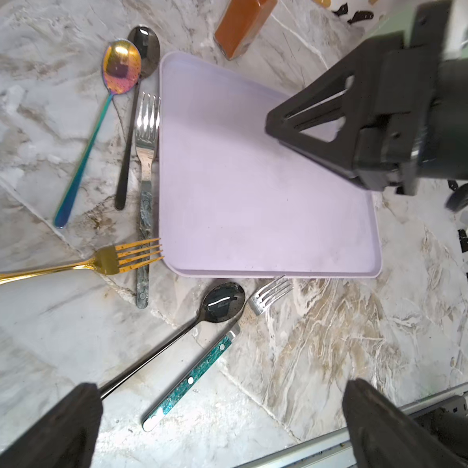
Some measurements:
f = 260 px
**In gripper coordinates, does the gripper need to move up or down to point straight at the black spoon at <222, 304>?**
down

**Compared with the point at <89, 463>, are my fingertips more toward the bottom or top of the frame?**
Top

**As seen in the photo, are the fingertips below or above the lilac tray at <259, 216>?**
Below

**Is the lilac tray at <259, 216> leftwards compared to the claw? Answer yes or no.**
No

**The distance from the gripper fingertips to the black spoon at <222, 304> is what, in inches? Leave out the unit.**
8.1

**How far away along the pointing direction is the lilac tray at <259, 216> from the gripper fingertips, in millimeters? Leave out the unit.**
273

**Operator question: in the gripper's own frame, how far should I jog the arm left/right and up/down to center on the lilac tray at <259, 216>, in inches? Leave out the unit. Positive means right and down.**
[1.8, 1.7]

